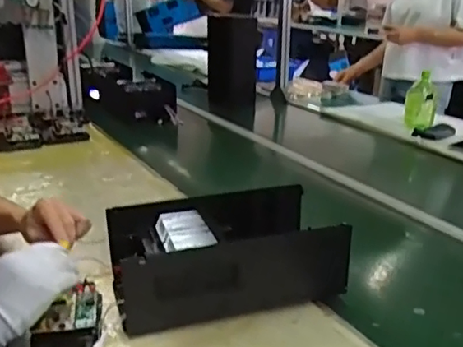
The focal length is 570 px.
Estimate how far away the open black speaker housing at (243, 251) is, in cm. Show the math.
Endpoints: (111, 269), (352, 237)
Real size ≈ 39.9 cm
Size in the image = sqrt((352 - 111)^2 + (269 - 237)^2) = 243 px
Depth = focal length * real size / size in the image = 570 * 39.9 / 243 = 93.6 cm
